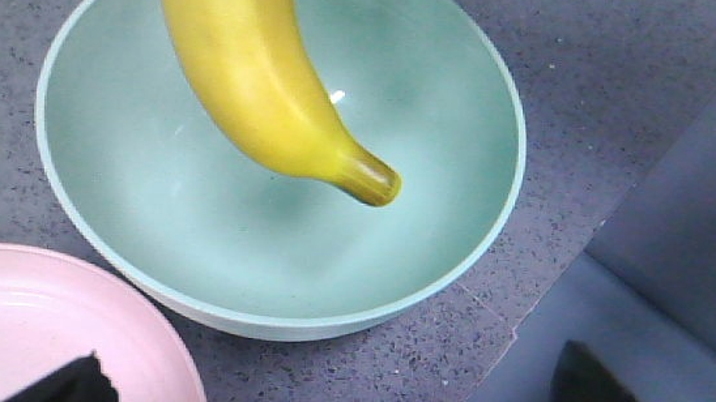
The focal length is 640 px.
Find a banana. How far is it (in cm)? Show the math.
Pixel: (235, 33)
Opposite edges: (218, 124), (315, 71)
Apparent span = sqrt((315 - 218)^2 + (124 - 71)^2) = 111 px
Real span ≈ 3.6 cm
Distance from the camera = focal length * real span / apparent span = 640 * 3.6 / 111 = 20.8 cm
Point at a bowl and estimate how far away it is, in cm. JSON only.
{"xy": [258, 252], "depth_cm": 31.9}
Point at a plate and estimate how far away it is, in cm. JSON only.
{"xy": [20, 309], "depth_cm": 29.3}
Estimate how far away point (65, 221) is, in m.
0.324
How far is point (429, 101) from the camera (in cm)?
32.4
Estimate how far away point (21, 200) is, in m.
0.326
